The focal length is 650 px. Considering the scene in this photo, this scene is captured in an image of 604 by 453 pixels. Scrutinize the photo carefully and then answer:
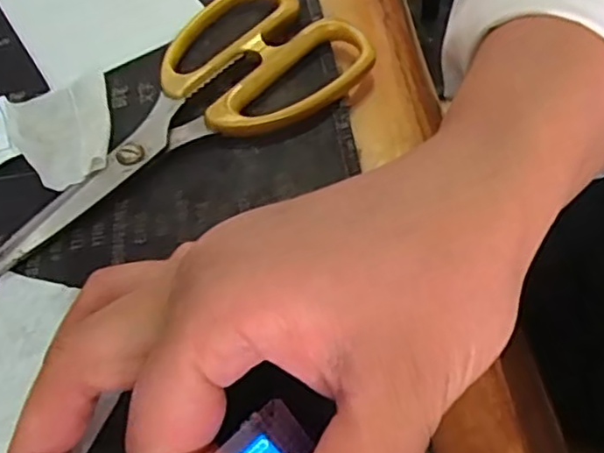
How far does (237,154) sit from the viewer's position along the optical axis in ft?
0.850

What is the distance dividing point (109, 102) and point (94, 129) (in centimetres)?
2.0

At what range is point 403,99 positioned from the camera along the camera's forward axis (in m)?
0.275

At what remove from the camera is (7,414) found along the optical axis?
20.3 centimetres

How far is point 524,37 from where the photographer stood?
208 mm

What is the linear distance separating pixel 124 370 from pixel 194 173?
10.5cm

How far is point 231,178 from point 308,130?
3.7cm

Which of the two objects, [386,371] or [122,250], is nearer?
[386,371]

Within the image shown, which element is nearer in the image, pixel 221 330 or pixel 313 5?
pixel 221 330

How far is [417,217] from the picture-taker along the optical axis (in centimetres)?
15.0

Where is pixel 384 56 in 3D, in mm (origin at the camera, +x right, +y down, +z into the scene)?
(37, -76, 288)

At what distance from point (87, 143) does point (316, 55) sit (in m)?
0.105

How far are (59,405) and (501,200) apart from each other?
4.87 inches

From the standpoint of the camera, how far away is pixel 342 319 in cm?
14.4

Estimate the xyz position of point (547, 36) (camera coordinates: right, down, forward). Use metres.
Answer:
(0.077, -0.060, 0.203)

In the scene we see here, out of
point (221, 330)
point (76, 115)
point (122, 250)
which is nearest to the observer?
point (221, 330)

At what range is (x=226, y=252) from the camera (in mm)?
148

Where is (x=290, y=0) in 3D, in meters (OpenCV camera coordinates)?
(-0.005, -0.103, 0.296)

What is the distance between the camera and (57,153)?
262 mm

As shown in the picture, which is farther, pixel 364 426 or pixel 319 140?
pixel 319 140

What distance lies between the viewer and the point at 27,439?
16.8 cm

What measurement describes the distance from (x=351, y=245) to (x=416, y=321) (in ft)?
0.072

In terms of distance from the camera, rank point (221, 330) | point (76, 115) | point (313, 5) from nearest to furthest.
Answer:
point (221, 330), point (76, 115), point (313, 5)
